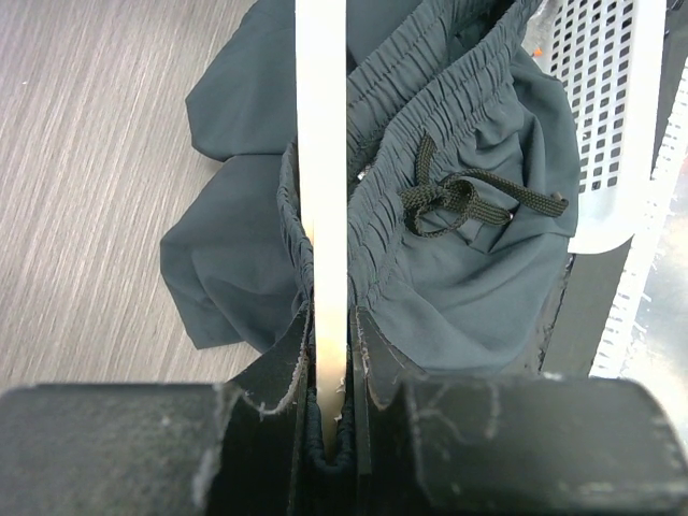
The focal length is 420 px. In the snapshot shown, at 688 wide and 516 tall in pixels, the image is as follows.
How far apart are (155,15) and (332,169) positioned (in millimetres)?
407

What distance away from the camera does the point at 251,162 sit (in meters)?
0.270

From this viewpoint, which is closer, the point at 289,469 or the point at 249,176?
the point at 289,469

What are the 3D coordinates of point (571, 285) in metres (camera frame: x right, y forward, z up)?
(0.201, 0.372, -0.022)

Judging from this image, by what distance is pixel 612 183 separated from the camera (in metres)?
0.292

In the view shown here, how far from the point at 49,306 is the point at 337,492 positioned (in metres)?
0.389

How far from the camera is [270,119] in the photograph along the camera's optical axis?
265 mm

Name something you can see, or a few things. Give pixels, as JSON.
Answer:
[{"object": "shorts", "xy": [463, 291]}]

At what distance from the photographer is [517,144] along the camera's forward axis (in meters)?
0.244

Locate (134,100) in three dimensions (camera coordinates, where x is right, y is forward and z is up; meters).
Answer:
(-0.194, 0.385, 0.147)

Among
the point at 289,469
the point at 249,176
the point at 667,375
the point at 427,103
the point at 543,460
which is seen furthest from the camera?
the point at 667,375

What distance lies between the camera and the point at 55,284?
1.232ft

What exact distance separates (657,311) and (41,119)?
0.585 meters

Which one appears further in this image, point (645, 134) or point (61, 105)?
point (61, 105)

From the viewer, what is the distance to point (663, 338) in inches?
14.58

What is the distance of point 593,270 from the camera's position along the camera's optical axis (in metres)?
0.373

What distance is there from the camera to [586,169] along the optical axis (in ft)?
1.039

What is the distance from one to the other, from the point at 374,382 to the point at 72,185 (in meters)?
0.403
